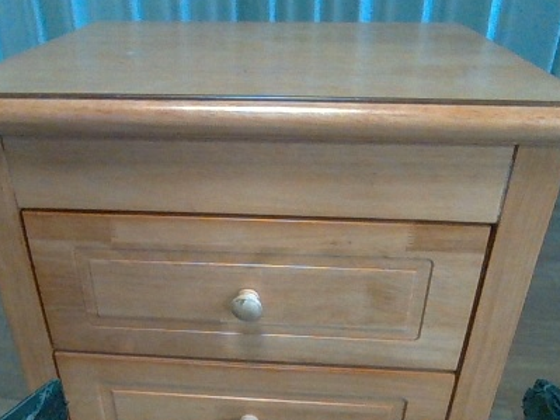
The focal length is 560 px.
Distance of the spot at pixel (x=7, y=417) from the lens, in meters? 0.083 m
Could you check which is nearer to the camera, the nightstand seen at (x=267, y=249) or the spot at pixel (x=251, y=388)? The nightstand seen at (x=267, y=249)
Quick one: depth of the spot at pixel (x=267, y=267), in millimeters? 454 mm
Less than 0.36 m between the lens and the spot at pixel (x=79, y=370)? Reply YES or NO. NO
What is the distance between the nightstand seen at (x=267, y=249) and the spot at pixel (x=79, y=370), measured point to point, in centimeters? 22.9 cm
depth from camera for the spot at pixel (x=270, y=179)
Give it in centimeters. 41.6 cm
